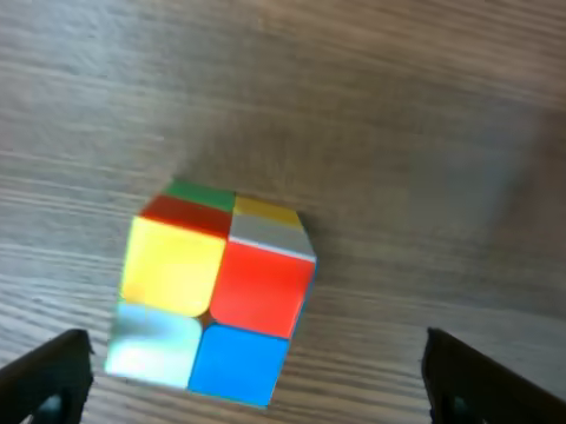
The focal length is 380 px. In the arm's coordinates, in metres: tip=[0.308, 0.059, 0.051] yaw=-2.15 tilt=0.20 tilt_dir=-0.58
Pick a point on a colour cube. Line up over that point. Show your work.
Colour cube: pixel (217, 289)
Spot straight below the gripper: (255, 330)
Error right in the picture ≈ -0.010 m
Error up in the picture ≈ 0.012 m
Picture right, in the arm's axes = (cos(yaw), sin(yaw)) = (cos(-2.15), sin(-2.15)) = (-0.547, -0.837)
Picture up, in the arm's axes = (-sin(yaw), cos(yaw)) = (0.837, -0.547)
Move = error right × picture right + error up × picture up = -0.010 × (-0.547, -0.837) + 0.012 × (0.837, -0.547) = (0.016, 0.002) m
Target = tip + move = (0.308, 0.059) + (0.016, 0.002) = (0.324, 0.061) m
Length of the move = √(0.016² + 0.002²) = 0.016 m
Lined up to begin with (within 0.02 m)? 0.016 < 0.02, so yes
